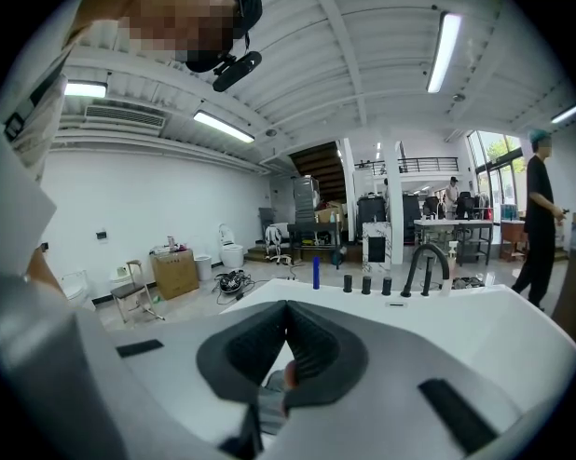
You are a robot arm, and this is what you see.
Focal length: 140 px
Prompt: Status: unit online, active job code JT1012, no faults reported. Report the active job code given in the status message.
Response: JT1012

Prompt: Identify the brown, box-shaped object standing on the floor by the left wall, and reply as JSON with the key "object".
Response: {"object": "cardboard box"}

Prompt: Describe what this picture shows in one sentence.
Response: A fisheye view past a gripper's dark jaws shows a white tub with black fittings on its rim, inside a large white-walled workshop with a few people in it.

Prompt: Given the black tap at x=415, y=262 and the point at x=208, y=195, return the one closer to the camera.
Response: the black tap at x=415, y=262

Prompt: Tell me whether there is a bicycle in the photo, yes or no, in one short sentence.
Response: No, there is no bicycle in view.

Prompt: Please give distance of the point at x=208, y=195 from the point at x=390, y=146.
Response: 13.0 ft

